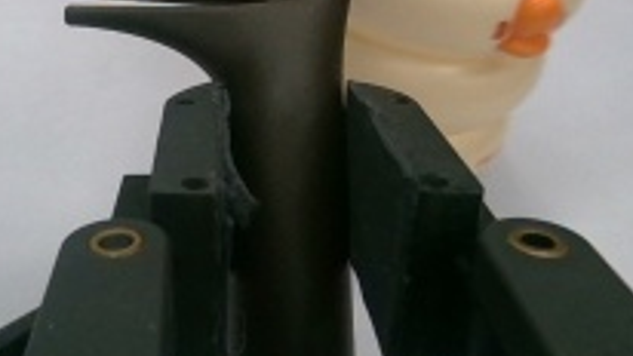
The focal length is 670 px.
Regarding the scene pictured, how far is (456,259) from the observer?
0.250ft

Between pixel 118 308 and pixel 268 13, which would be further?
pixel 268 13

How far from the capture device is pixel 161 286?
58 mm

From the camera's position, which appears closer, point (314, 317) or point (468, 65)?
point (314, 317)

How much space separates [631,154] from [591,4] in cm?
12.6

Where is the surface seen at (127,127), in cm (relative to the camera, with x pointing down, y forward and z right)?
(-2.0, 25.1, -7.4)

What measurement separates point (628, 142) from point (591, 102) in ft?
0.085

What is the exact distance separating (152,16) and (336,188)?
3.5 centimetres

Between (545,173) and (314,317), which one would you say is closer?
(314,317)

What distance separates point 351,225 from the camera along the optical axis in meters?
0.091

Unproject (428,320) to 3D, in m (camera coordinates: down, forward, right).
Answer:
(0.016, 0.079, 0.012)

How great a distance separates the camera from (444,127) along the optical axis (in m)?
0.225

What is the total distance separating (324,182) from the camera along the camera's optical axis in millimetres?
90

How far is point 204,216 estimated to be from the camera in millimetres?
69

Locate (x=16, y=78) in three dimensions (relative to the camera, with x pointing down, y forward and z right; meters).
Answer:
(-0.041, 0.257, -0.123)

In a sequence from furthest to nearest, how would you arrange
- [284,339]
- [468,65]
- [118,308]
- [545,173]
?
[545,173]
[468,65]
[284,339]
[118,308]

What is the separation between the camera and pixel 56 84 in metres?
0.259

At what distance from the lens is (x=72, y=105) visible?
0.829 ft

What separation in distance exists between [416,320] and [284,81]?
3.5cm

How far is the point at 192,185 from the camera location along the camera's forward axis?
0.071 meters

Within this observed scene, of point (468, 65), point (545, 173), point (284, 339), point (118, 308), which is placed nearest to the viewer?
point (118, 308)

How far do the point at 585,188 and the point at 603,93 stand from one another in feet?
0.231
